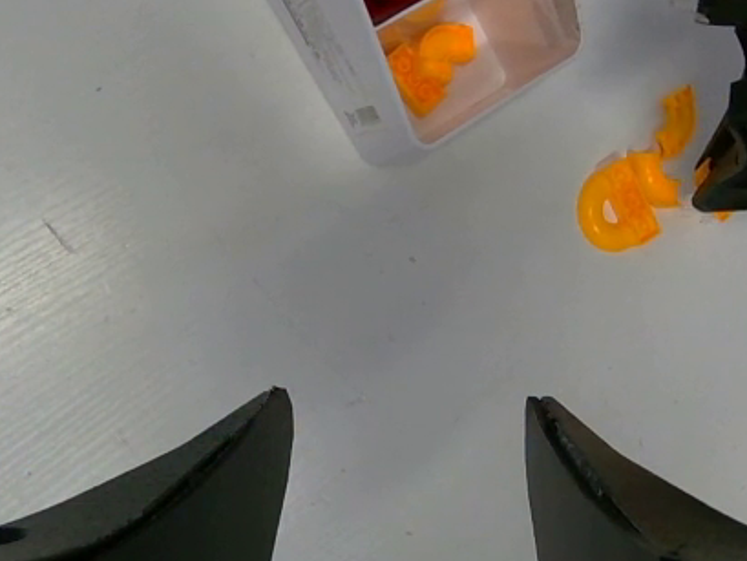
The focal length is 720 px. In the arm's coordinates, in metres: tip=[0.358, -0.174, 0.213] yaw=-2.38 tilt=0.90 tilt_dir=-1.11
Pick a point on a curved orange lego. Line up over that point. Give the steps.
Curved orange lego: at (612, 185)
Spot straight below the gripper: (273, 342)
Offset right in the image ~ 0.185 m
Offset up in the image ~ 0.086 m
Image right, in the arm's axes = (cos(yaw), sin(yaw)) = (cos(-2.38), sin(-2.38)) = (-0.724, -0.690)
Image up, in the arm's axes = (-sin(yaw), cos(yaw)) = (0.690, -0.724)
Move = offset right * image right + offset up * image up = 0.185 * (-0.724, -0.690) + 0.086 * (0.690, -0.724) = (-0.075, -0.190) m
New position = tip + move = (0.358, -0.174) + (-0.075, -0.190) = (0.283, -0.364) m
Length of the move = sqrt((-0.075)**2 + (-0.190)**2) = 0.204 m
Already lined up (within 0.02 m)? 0.204 >= 0.02, so no
